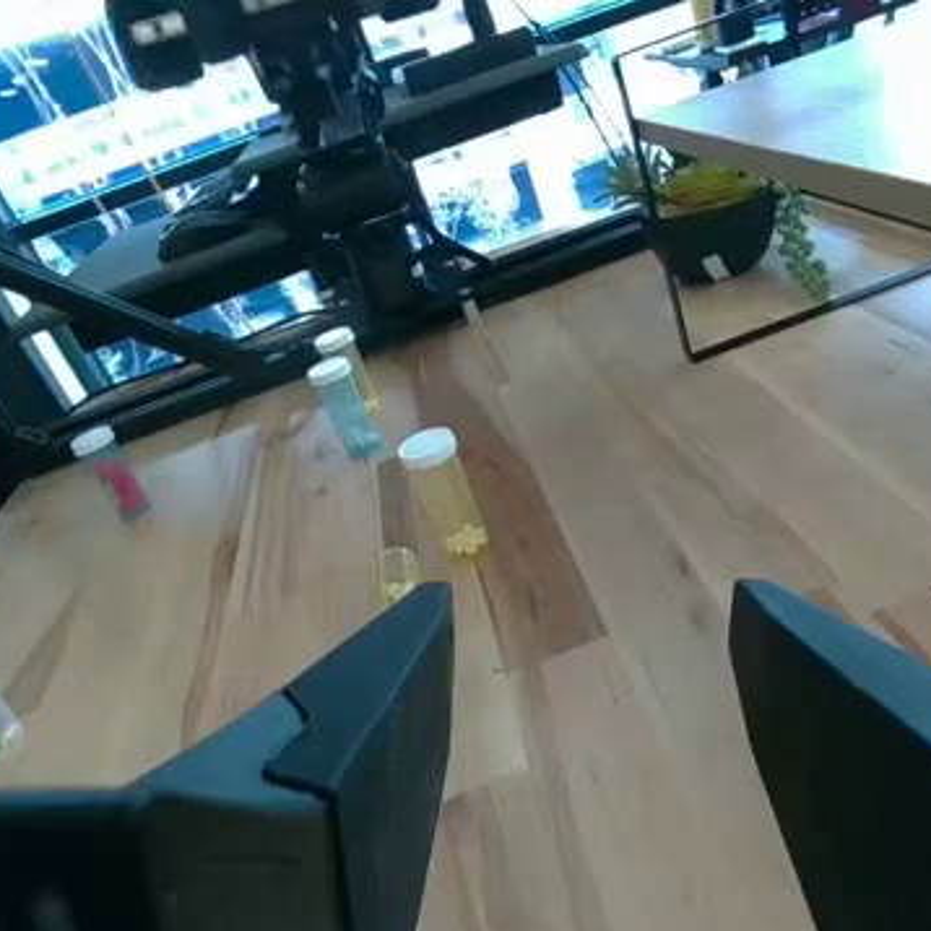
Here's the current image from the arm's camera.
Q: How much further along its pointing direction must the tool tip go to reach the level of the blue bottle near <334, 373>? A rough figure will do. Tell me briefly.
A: Close to 0.42 m.
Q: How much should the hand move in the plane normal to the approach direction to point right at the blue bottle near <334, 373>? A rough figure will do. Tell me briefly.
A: Go 0.13 m left and 0.07 m down.
